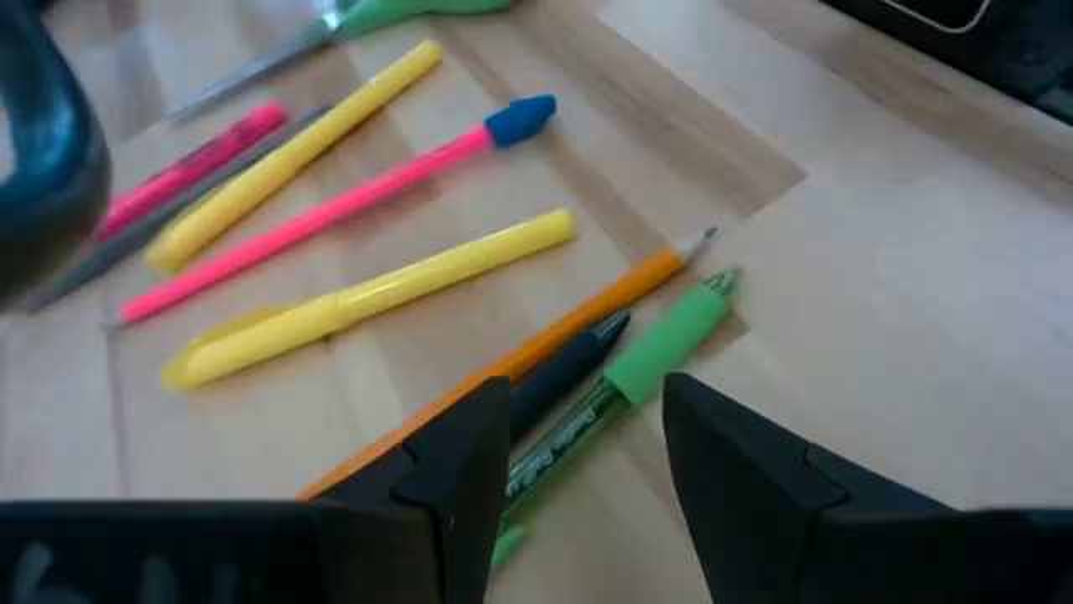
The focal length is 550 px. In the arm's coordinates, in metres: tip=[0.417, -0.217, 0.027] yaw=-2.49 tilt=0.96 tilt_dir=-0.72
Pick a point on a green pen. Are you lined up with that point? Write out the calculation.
Green pen: at (646, 356)
Going straight down, the gripper lands at: (613, 447)
Error right in the picture ≈ 0.011 m
Error up in the picture ≈ 0.019 m
Picture right, in the arm's axes = (cos(yaw), sin(yaw)) = (cos(-2.49), sin(-2.49)) = (-0.795, -0.606)
Picture up, in the arm's axes = (-sin(yaw), cos(yaw)) = (0.606, -0.795)
Move = error right * picture right + error up * picture up = 0.011 * (-0.795, -0.606) + 0.019 * (0.606, -0.795) = (0.003, -0.022) m
Target = tip + move = (0.417, -0.217) + (0.003, -0.022) = (0.420, -0.239) m
Distance to move = sqrt(0.003^2 + (-0.022)^2) = 0.022 m
Lined up (within 0.02 m)? 0.022 >= 0.02, so no
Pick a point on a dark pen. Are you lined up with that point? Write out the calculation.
Dark pen: at (562, 373)
Going straight down, the gripper lands at: (613, 447)
Error right in the picture ≈ -0.011 m
Error up in the picture ≈ 0.018 m
Picture right, in the arm's axes = (cos(yaw), sin(yaw)) = (cos(-2.49), sin(-2.49)) = (-0.795, -0.606)
Picture up, in the arm's axes = (-sin(yaw), cos(yaw)) = (0.606, -0.795)
Move = error right * picture right + error up * picture up = -0.011 * (-0.795, -0.606) + 0.018 * (0.606, -0.795) = (0.020, -0.008) m
Target = tip + move = (0.417, -0.217) + (0.020, -0.008) = (0.437, -0.225) m
Distance to move = sqrt(0.020^2 + (-0.008)^2) = 0.022 m
Lined up (within 0.02 m)? 0.022 >= 0.02, so no
